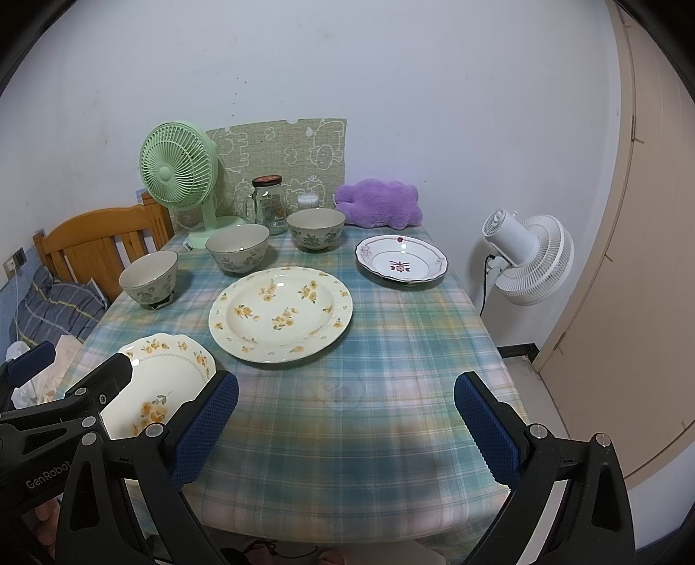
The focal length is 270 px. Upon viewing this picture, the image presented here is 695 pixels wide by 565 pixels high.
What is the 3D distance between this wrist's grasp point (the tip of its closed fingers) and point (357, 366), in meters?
0.204

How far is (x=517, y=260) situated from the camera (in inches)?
24.36

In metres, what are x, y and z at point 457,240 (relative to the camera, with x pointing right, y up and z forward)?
(0.361, 0.183, 0.802)

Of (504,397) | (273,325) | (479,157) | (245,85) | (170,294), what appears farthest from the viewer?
(479,157)

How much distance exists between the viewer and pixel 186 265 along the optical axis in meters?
0.519

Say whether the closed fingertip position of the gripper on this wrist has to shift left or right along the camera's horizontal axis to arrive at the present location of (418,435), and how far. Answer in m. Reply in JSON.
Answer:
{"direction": "right", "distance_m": 0.076}

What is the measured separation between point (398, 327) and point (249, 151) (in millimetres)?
594

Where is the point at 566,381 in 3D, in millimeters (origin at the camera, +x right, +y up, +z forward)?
(1041, -395, 894)

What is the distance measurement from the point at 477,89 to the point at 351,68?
35.0 centimetres

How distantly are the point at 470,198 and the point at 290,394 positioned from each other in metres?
0.737

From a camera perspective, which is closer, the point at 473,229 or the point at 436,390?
the point at 436,390

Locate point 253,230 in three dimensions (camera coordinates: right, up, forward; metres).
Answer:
(-0.187, 0.135, 0.508)

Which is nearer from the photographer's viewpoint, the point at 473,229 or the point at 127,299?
the point at 127,299

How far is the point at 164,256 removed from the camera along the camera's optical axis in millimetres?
426

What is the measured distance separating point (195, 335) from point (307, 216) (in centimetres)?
35.3

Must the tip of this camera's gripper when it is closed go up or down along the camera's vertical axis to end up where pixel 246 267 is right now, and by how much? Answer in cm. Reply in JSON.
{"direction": "up", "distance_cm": 9.0}

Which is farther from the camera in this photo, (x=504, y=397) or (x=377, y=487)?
(x=504, y=397)

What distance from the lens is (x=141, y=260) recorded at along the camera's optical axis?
0.407m

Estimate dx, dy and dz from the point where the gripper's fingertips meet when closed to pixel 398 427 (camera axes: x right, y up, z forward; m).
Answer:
(0.056, -0.103, 0.131)

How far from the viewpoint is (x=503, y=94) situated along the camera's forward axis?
1.638 feet

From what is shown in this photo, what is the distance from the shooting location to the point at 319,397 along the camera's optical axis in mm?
290

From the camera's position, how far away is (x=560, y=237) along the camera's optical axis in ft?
1.693

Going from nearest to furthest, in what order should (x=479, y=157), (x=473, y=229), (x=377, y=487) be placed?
1. (x=377, y=487)
2. (x=479, y=157)
3. (x=473, y=229)

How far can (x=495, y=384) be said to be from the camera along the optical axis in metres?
0.296

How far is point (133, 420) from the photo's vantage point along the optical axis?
225 millimetres

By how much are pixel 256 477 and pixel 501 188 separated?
0.911 meters

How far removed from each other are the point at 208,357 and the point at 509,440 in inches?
12.11
